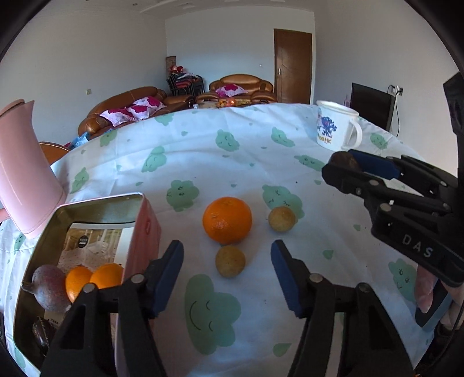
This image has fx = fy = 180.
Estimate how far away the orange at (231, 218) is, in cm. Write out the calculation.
Actual size ~ 4.5 cm
Edges: (203, 225), (251, 215)
Apparent size = sqrt((251 - 203)**2 + (225 - 215)**2) = 49 px
Depth = focal length * actual size / apparent size = 180 * 4.5 / 49 = 16.5 cm
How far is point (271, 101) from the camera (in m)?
2.816
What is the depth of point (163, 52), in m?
2.983
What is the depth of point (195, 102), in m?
3.059
